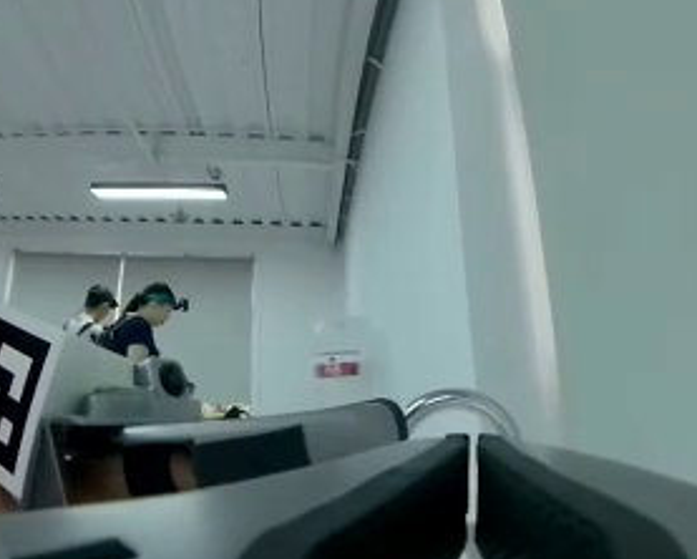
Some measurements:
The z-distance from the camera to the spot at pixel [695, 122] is 1.0 feet.
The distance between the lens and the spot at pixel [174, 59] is 7.5 feet.
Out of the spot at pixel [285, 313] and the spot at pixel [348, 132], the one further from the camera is the spot at pixel [285, 313].
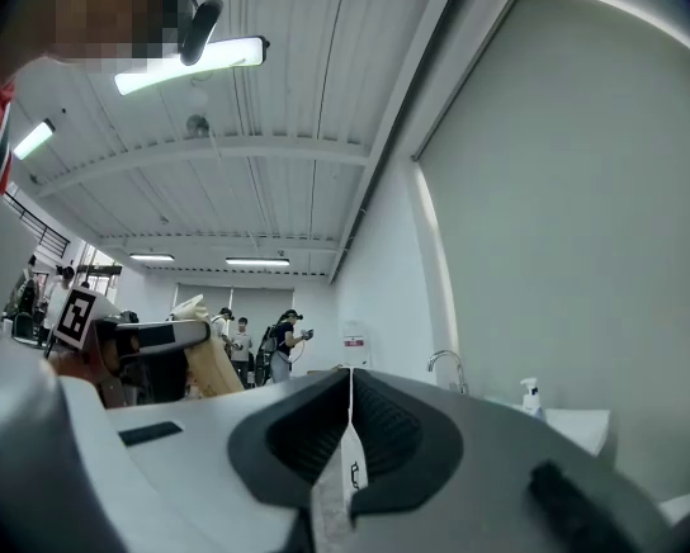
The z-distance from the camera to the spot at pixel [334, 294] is 15.6 feet.
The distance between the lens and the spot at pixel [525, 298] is 2.0 feet.
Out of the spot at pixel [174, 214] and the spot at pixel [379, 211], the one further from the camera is the spot at pixel [174, 214].
